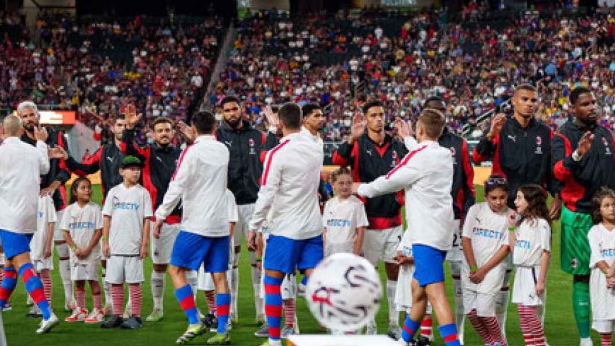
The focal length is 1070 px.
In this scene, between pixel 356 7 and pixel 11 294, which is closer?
pixel 11 294

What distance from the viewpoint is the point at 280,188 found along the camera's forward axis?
31.8 feet

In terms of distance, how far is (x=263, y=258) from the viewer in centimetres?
1027

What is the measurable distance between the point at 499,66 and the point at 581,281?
116 ft

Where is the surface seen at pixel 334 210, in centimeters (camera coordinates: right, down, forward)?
(27, 38, 1078)

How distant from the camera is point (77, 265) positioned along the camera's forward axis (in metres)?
11.8

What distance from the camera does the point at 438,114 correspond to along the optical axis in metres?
9.03

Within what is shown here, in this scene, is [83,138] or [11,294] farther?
[83,138]

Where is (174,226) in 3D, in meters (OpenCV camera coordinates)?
(-1.46, 0.59, 11.93)

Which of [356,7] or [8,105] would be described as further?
[356,7]

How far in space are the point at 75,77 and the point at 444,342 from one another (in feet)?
130

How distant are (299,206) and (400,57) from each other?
3811cm

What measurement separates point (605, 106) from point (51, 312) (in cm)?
3007

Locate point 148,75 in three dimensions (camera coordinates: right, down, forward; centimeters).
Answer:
(-715, -439, 4837)

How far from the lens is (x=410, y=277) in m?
10.3

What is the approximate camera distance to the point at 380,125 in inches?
417

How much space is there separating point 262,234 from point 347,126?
29713 millimetres

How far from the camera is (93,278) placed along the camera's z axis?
11.8 meters

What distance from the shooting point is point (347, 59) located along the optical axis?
48.2 meters

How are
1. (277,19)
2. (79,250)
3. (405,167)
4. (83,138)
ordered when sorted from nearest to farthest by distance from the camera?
(405,167) → (79,250) → (83,138) → (277,19)

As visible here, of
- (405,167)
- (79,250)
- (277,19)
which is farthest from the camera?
(277,19)

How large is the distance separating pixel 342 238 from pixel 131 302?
2552 mm

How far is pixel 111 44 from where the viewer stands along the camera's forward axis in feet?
166
